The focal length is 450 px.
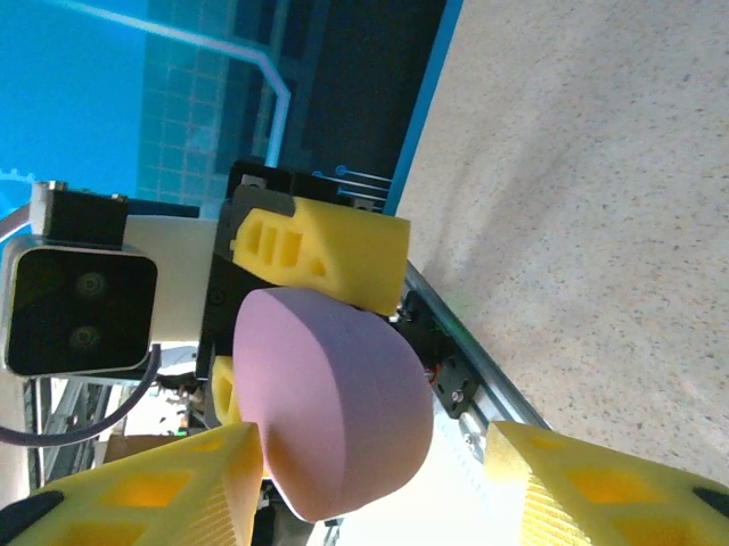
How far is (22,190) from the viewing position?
64.2 cm

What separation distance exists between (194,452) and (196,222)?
0.119m

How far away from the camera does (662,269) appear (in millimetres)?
322

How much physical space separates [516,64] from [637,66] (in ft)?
0.545

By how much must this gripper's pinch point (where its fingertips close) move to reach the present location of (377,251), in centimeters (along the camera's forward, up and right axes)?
(2.3, 4.1, 0.2)

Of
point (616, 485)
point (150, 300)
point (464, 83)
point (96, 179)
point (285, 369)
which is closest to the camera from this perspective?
point (616, 485)

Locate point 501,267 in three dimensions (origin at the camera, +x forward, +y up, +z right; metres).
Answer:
(0.487, 0.011, 0.148)

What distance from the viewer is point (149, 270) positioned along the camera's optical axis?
15.2 centimetres

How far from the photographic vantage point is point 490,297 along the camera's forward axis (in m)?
0.498

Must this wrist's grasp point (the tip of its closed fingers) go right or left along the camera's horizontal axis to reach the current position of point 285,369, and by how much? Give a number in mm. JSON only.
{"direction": "left", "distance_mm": 19}

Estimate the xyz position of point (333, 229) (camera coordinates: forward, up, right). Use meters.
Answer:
(0.114, 0.012, -0.008)

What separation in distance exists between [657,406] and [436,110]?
49.5 cm

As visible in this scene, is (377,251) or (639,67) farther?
(639,67)

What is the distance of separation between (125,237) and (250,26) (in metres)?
0.588

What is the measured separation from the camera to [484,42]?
56.3 cm

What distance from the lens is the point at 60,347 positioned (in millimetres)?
139

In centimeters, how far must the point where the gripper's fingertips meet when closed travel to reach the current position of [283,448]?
2.1

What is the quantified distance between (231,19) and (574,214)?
1.747ft

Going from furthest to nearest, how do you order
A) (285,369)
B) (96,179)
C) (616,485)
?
(96,179) → (285,369) → (616,485)

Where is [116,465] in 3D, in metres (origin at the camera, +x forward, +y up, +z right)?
(0.070, -0.030, -0.040)

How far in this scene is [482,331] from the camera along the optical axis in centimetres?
50.6

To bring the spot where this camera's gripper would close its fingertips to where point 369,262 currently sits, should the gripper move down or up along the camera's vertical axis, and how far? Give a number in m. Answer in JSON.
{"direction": "up", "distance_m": 0.039}

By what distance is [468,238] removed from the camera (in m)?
0.549

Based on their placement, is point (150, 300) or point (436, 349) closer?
point (150, 300)

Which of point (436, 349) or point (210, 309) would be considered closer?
point (210, 309)

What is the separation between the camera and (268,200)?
129 mm

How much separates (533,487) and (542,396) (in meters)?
0.379
